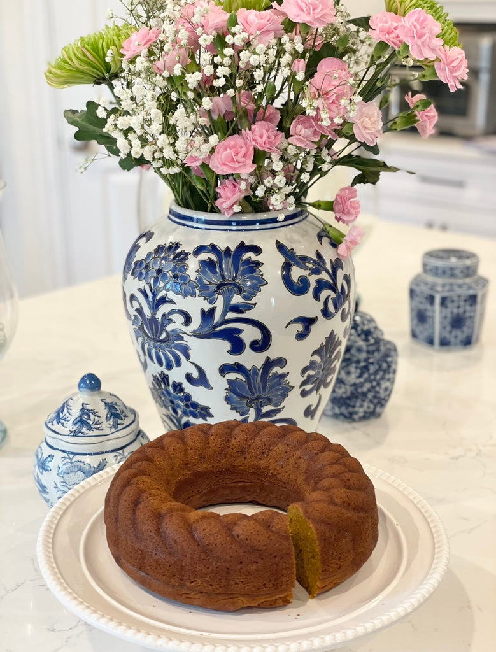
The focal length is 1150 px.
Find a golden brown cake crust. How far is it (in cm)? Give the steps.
Pixel: (235, 538)
Edge pixels: (106, 521), (374, 503)
Size in pixels = sqrt((374 - 106)^2 + (521 - 503)^2) = 269 px
True size: about 24.4 cm
Distance = focal length * true size / size in pixels = 1150 * 24.4 / 269 = 104.3 cm
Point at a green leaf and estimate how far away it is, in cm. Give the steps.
Pixel: (366, 168)
Edge pixels: (339, 163), (396, 171)
Size in pixels = sqrt((396 - 339)^2 + (171 - 163)^2) = 58 px
True size: about 6.1 cm
Distance = focal length * true size / size in pixels = 1150 * 6.1 / 58 = 120.9 cm
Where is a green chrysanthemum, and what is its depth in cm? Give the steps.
Pixel: (90, 58)
Edge pixels: (49, 83), (134, 30)
Size in pixels = sqrt((134 - 49)^2 + (83 - 30)^2) = 100 px
True size: about 10.1 cm
Distance = focal length * true size / size in pixels = 1150 * 10.1 / 100 = 116.2 cm
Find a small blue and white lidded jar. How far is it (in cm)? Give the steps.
Pixel: (84, 439)
Edge pixels: (38, 491), (119, 398)
Size in pixels = sqrt((119 - 38)^2 + (491 - 398)^2) = 123 px
True size: about 12.9 cm
Distance = focal length * true size / size in pixels = 1150 * 12.9 / 123 = 120.6 cm
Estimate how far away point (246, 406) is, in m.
1.24
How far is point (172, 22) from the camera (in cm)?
112.1
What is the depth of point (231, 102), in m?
1.14
